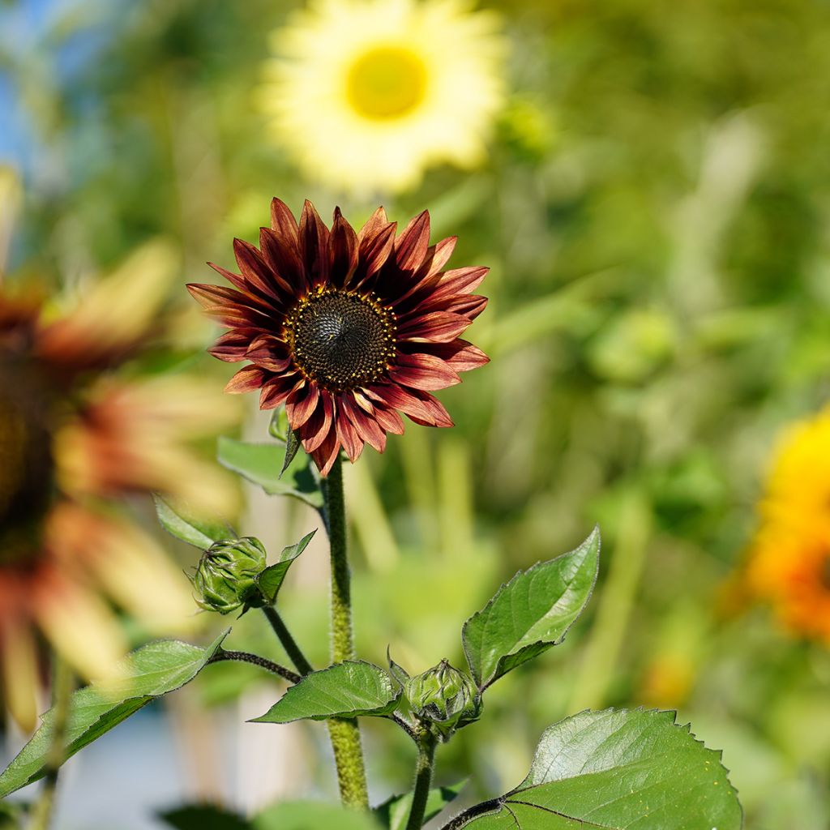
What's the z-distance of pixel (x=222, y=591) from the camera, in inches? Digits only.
25
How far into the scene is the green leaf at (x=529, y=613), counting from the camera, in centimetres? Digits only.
65
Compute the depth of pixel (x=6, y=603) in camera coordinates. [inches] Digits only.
24
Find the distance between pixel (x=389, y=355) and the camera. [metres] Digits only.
0.68
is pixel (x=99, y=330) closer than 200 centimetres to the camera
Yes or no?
yes
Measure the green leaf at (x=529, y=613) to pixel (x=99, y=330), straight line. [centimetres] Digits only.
20
